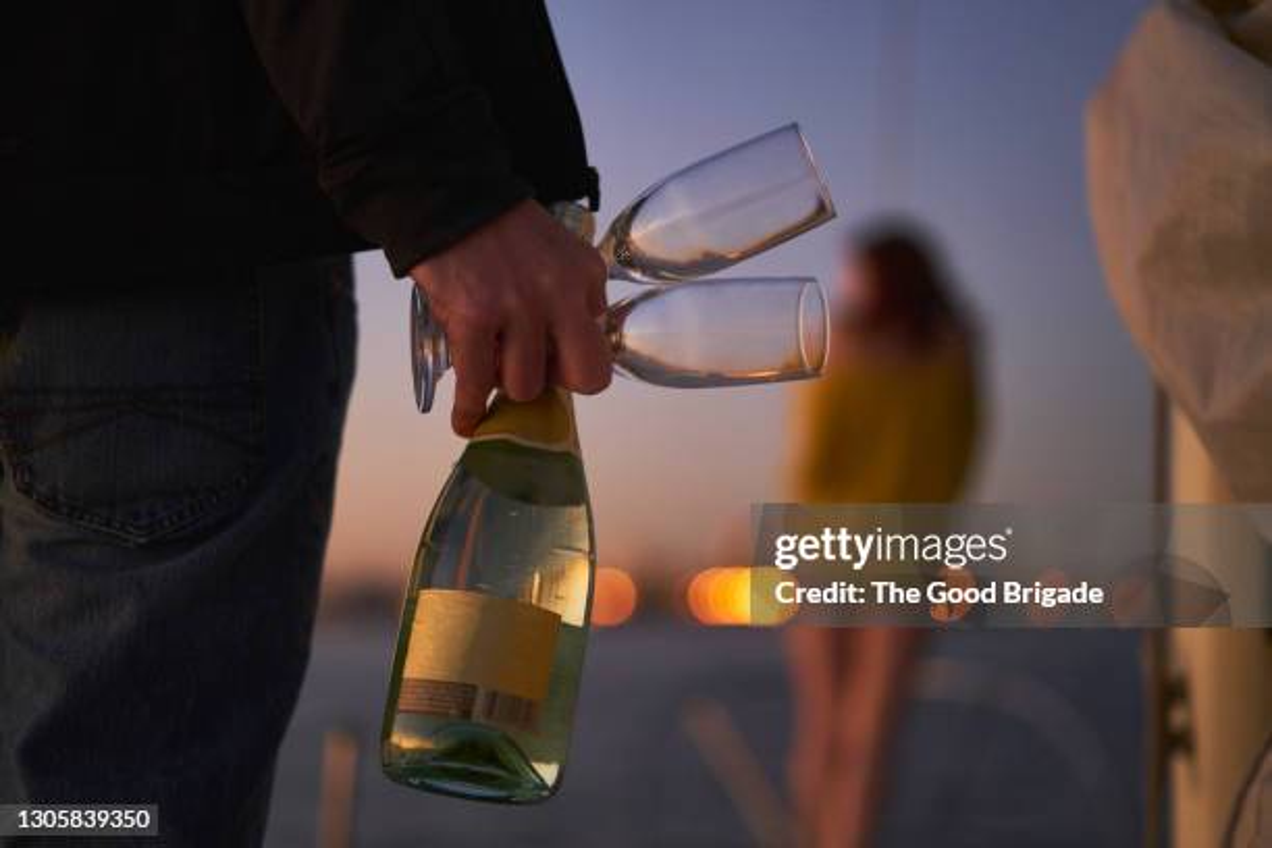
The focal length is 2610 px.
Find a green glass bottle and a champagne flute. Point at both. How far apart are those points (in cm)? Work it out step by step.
Green glass bottle: at (497, 614), depth ≈ 121.4 cm
Champagne flute: at (678, 227), depth ≈ 134.8 cm
Difference in the image plane ≈ 20.9 cm
Depth difference = 134.8 − 121.4 = 13.4 cm
Distance = √(difference in the image plane² + depth difference²) = √(20.9² + 13.4²) = 24.8 cm
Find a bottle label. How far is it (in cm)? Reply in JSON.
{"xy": [479, 657], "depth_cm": 121.1}
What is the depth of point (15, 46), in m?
1.247
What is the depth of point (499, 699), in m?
1.212
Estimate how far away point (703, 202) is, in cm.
135.2
